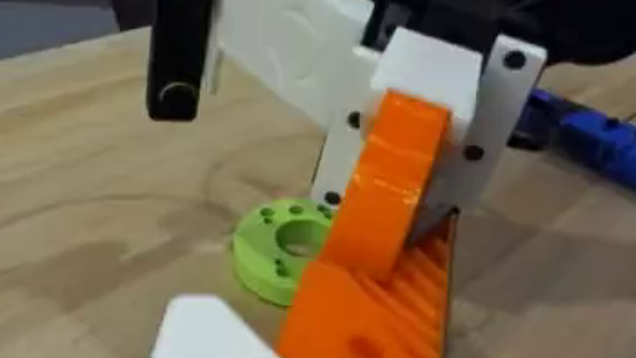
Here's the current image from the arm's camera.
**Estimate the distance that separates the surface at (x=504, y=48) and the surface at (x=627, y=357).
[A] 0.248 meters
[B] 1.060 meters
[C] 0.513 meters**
A

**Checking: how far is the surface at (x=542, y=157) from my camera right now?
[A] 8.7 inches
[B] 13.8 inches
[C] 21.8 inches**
C

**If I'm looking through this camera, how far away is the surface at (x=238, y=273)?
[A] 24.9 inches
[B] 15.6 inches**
B

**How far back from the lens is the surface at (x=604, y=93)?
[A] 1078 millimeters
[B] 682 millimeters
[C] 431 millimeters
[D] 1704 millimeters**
B

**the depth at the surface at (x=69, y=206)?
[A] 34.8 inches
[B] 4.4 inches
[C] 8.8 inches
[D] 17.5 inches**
D

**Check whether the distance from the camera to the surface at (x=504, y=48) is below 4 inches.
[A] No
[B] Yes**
A

